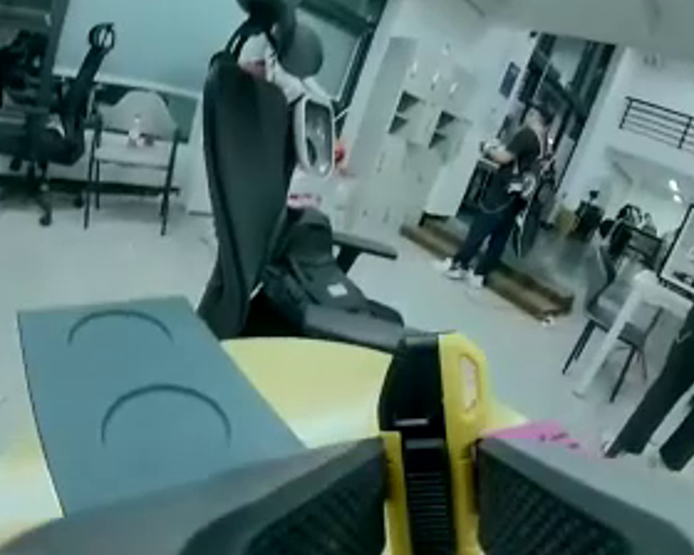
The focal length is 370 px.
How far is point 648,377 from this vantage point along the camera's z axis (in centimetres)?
212.6

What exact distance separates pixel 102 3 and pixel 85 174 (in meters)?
1.230

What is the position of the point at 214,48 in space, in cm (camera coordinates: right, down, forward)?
(-114.2, -183.7, 272.5)

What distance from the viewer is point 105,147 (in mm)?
2002

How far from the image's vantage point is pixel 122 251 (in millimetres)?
1958

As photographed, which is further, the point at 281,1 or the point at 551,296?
the point at 551,296

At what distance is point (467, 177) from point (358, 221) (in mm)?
1459

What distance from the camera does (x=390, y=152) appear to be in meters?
3.234

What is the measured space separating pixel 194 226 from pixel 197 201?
0.278m

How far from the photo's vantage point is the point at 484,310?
101.81 inches

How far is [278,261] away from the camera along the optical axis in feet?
3.223

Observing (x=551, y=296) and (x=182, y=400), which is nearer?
(x=182, y=400)

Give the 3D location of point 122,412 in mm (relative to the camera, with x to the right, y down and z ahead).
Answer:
(-144, 86, 224)

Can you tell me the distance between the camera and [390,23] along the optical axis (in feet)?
9.897

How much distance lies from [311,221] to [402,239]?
8.743ft

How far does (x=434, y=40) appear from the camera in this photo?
325.3 centimetres

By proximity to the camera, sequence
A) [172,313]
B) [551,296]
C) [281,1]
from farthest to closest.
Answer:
1. [551,296]
2. [281,1]
3. [172,313]

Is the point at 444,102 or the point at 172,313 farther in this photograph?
the point at 444,102

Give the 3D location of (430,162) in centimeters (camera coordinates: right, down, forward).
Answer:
(80.8, -115.0, 352.6)

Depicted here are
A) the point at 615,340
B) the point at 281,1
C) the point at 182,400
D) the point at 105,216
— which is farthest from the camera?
the point at 105,216

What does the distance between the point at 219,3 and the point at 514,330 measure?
3.383 m

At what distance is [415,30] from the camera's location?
10.189 feet

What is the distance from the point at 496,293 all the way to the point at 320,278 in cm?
231.5
